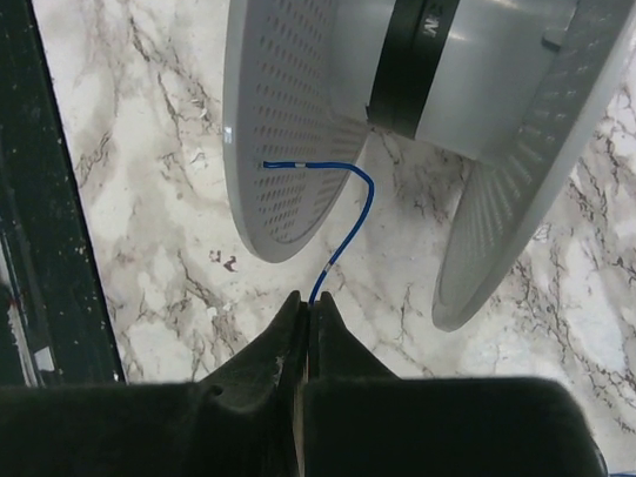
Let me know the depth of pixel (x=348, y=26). 0.132 metres.
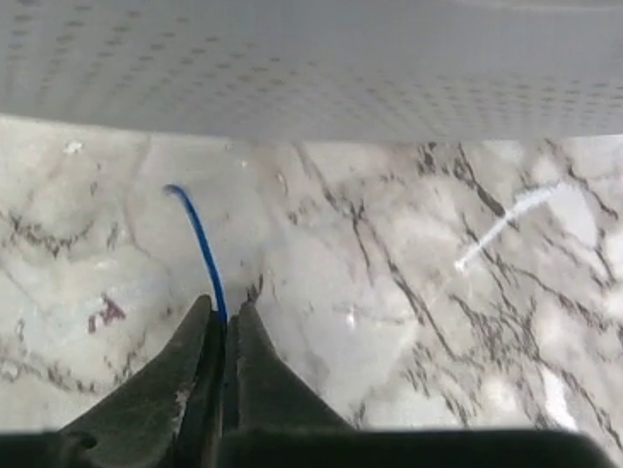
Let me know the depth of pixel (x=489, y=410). 0.165 metres.
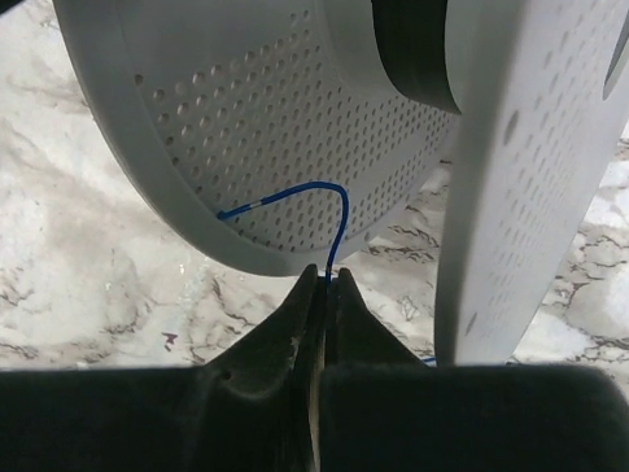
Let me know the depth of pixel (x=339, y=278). 0.133 metres.
